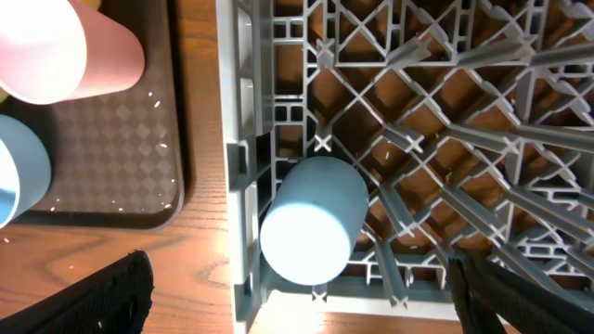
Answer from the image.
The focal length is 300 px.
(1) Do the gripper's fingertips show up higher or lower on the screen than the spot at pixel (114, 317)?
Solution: higher
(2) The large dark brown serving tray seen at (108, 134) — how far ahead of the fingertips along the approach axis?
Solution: roughly 8 inches
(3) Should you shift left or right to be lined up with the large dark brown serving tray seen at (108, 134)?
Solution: left
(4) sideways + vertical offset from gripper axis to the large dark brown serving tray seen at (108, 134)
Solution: left 7 inches, then down 1 inch
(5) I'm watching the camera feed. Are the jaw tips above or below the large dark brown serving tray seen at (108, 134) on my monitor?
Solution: below
